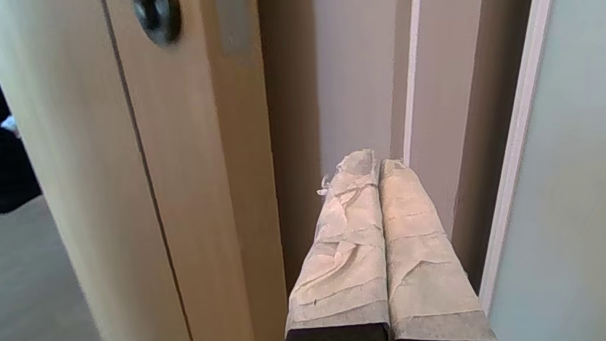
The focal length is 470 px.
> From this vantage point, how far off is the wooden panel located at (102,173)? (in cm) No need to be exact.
58
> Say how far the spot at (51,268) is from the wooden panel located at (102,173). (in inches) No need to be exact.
53
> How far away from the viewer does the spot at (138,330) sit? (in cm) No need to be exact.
82
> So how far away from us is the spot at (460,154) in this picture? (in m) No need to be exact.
0.38
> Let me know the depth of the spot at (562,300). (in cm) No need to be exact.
38
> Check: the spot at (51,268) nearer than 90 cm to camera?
nope
